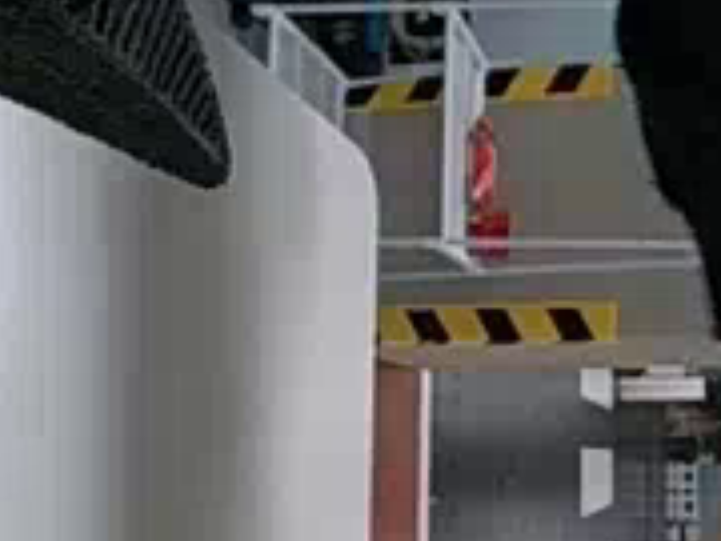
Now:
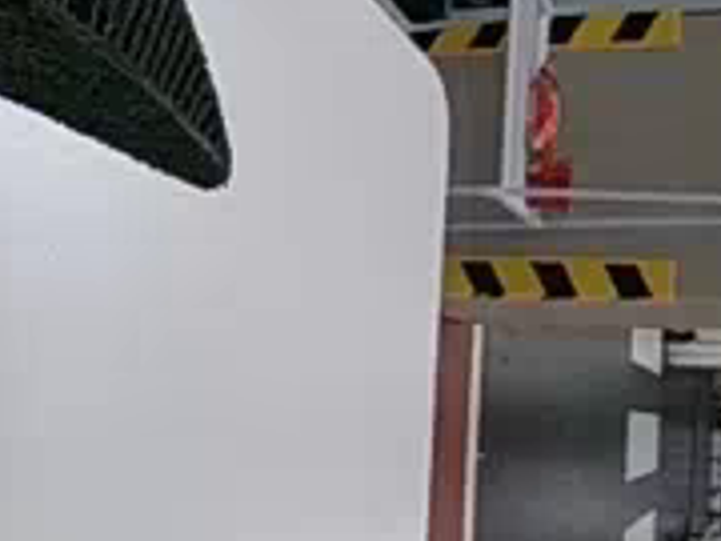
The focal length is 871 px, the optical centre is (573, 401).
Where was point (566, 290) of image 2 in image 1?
[510, 334]
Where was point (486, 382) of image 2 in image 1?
[437, 424]
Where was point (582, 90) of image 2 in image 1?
[519, 141]
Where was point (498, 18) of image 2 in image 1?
[434, 73]
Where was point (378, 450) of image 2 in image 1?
[309, 520]
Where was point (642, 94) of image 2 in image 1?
[577, 143]
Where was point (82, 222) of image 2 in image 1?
[14, 339]
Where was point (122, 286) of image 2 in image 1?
[53, 393]
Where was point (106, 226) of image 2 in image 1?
[37, 340]
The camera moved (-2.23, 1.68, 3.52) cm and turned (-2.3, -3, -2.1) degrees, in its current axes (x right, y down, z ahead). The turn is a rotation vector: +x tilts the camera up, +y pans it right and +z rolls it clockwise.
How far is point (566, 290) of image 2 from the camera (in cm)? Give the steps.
Match in image 1: (510, 334)
Lens distortion: small
With the camera's turn undone = (510, 334) rotated by (2.3, 3, 2.1) degrees = (559, 297)
Shift in x = 559 - 566 = -7 px, too small to triangulate
Depth by eye ≈ 221.0 cm
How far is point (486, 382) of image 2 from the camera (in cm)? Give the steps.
Match in image 1: (437, 424)
Lens distortion: small
With the camera's turn undone = (437, 424) rotated by (2.3, 3, 2.1) degrees = (483, 385)
Shift in x = 483 - 486 = -3 px, too small to triangulate
Depth by eye ≈ 340.4 cm
